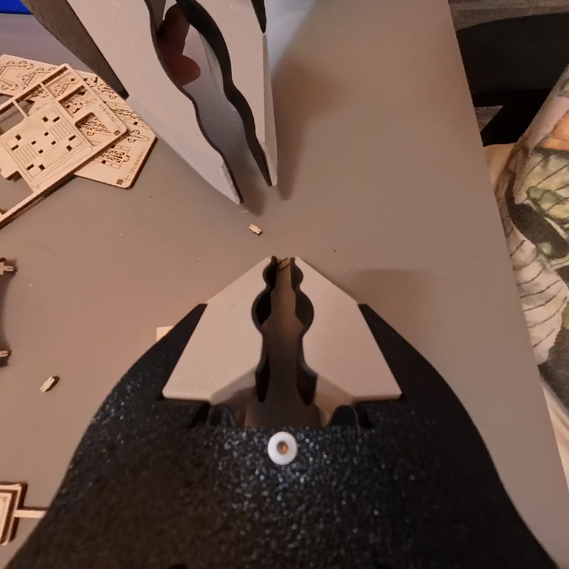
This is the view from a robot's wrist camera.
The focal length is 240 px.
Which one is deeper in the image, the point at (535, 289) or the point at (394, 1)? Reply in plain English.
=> I'd go with the point at (394, 1).
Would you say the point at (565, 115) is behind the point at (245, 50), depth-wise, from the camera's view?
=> Yep.
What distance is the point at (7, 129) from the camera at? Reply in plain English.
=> 18.8cm from the camera.
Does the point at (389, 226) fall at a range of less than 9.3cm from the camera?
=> Nope.
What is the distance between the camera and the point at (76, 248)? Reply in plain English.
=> Roughly 16.2cm from the viewpoint.
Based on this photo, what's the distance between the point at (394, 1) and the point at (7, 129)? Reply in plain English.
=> I get 33.9cm.
